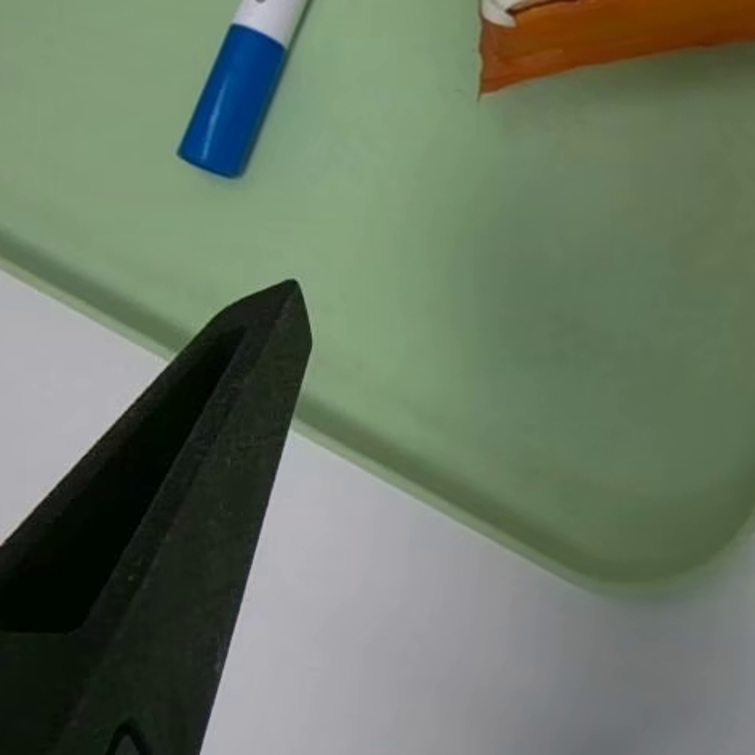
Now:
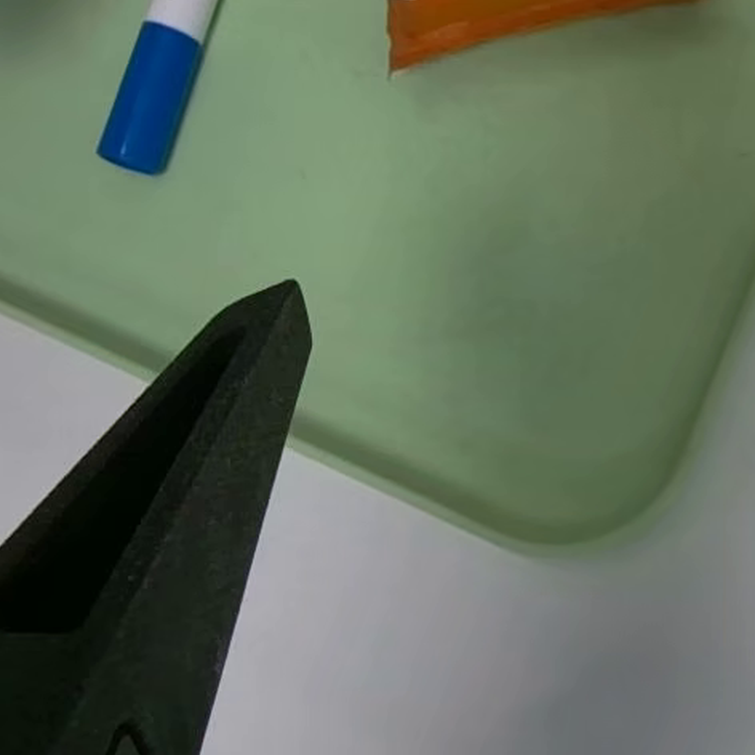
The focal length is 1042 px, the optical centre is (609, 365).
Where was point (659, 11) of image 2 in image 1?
[754, 49]
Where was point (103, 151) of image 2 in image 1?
[183, 152]
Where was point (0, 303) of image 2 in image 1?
[70, 296]
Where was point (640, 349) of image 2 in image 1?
[715, 391]
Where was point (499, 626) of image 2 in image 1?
[555, 659]
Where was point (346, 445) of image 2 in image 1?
[410, 465]
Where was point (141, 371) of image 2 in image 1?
hidden
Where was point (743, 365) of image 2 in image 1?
out of view
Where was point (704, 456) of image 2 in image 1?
out of view
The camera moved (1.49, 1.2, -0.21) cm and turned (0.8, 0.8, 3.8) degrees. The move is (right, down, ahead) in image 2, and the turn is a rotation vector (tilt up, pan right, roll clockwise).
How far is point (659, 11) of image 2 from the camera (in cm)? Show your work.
Match in image 1: (754, 49)
Lens distortion: small
Without the rotation = (754, 49) rotated by (-0.8, -0.8, -3.8) degrees = (718, 57)
Disparity in x = 718 - 659 = 59 px
Pixels from centre = 718 - 609 = 109 px
Depth = (focal length * move right - pixels from centre * move ahead) / disparity = (1042 * 1.49 - 109 * (-0.21)) / 59 = (1552.58 - (-22.89)) / 59 = 1575.47 / 59 = 26.7 cm
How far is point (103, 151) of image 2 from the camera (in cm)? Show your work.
Match in image 1: (183, 152)
Lens distortion: small
Without the rotation = (183, 152) rotated by (-0.8, -0.8, -3.8) degrees = (154, 195)
Disparity in x = 154 - 103 = 51 px
Pixels from centre = 154 - 609 = -455 px
Depth = (focal length * move right - pixels from centre * move ahead) / disparity = (1042 * 1.49 - (-455) * (-0.21)) / 51 = (1552.58 - 95.55) / 51 = 1457.03 / 51 = 28.6 cm
